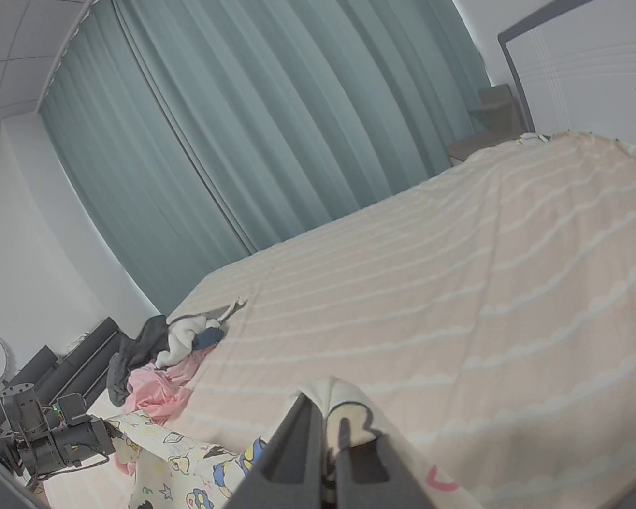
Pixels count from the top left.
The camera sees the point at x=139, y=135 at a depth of 1.49 m.
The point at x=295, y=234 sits 1.63 m from the camera.
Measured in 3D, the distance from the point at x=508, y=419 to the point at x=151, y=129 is 2.13 m.
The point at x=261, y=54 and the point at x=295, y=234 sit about 1.09 m from each other.
